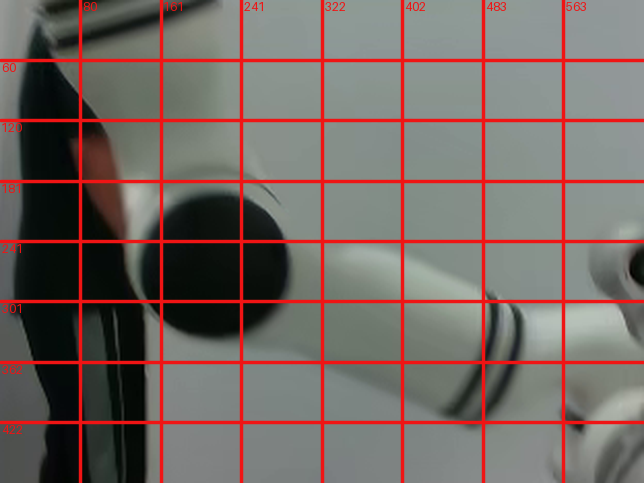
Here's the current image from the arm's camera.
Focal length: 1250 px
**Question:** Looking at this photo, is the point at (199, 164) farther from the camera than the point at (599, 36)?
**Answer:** No.

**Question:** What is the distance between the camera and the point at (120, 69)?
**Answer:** Roughly 52.6 cm.

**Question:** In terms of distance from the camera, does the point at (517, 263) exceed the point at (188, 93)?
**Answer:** Yes.

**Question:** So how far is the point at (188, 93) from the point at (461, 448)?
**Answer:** Roughly 41.2 cm.

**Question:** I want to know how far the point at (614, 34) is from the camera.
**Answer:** Roughly 81.3 cm.

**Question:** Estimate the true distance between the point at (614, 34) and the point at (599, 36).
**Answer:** Roughly 0.9 cm.

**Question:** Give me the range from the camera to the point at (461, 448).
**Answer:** Roughly 85.8 cm.

